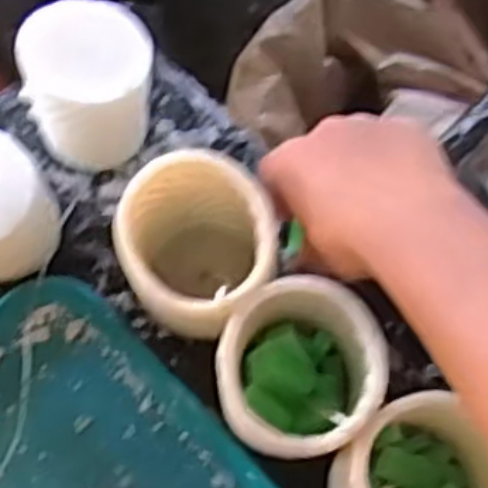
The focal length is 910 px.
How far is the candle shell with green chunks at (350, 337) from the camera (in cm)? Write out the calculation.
Edge pixels: (298, 274), (298, 460)
Real span ≈ 10.3 cm
Span in pixels = 460 - 274 = 186 px
Distance = focal length * real span / span in pixels = 910 * 10.3 / 186 = 50.4 cm
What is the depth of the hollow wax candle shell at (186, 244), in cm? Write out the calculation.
Edge pixels: (195, 148), (195, 339)
Real span ≈ 11.1 cm
Span in pixels = 339 - 148 = 191 px
Distance = focal length * real span / span in pixels = 910 * 11.1 / 191 = 52.9 cm
